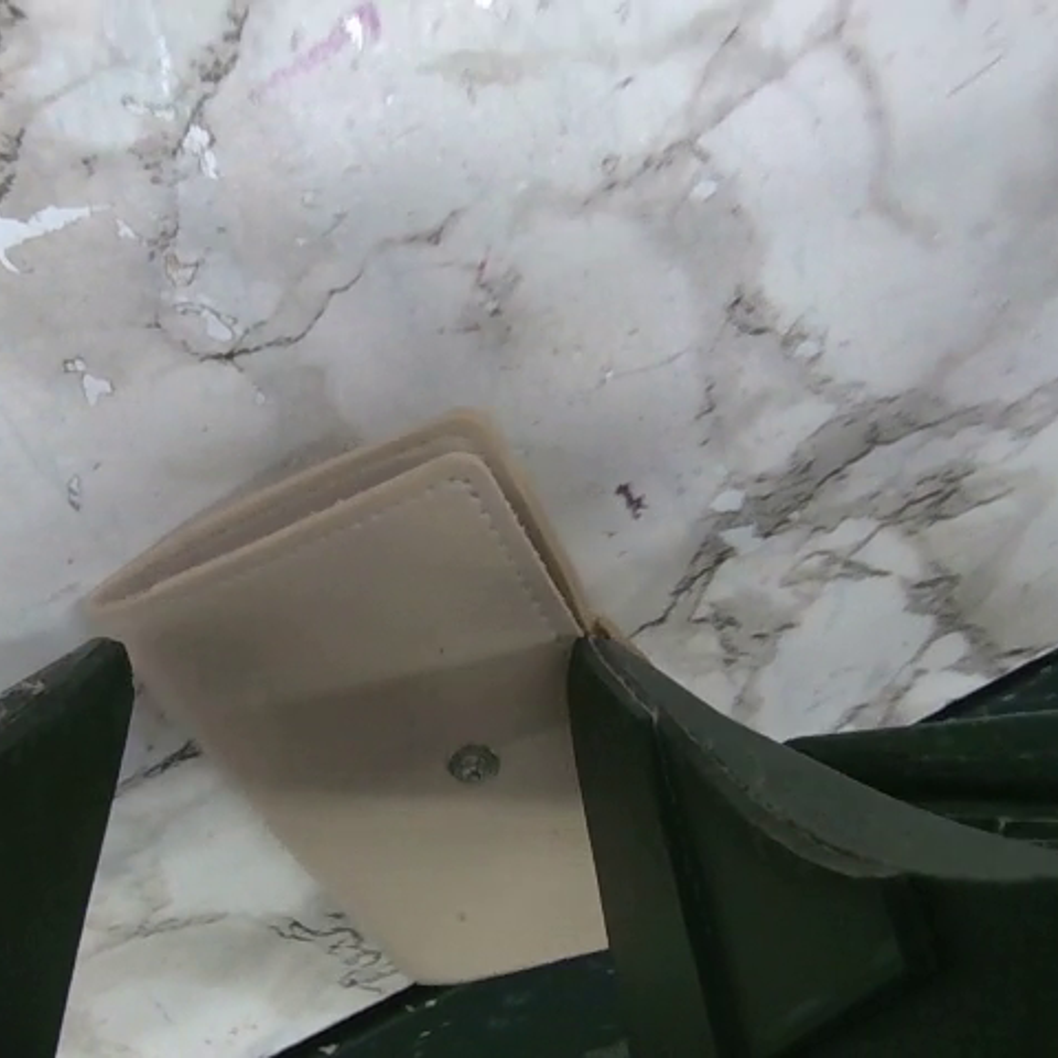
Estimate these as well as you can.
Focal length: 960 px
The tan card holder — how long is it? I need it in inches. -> 4.2
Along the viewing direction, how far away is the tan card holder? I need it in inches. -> 5.9
